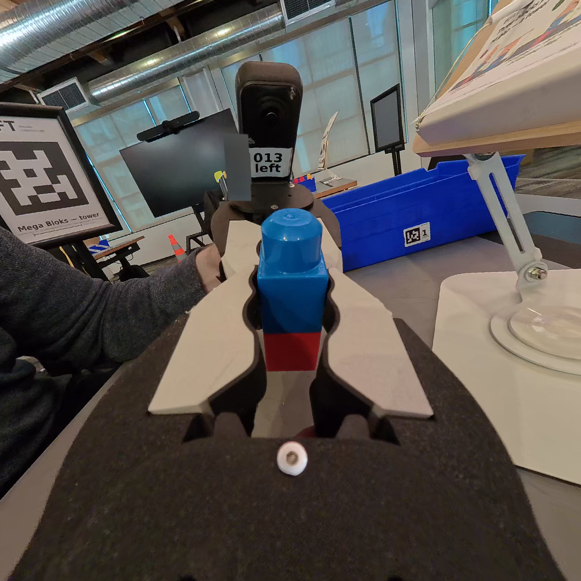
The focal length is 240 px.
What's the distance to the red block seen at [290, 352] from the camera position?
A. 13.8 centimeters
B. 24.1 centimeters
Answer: A
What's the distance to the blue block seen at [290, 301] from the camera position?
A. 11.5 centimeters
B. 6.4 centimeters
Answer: A
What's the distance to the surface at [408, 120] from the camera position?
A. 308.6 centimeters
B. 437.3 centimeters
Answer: B
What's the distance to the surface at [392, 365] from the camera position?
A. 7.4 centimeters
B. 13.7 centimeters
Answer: A
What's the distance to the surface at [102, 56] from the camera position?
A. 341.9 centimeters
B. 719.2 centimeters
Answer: A
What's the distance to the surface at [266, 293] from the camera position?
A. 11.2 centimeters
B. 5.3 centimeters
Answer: A
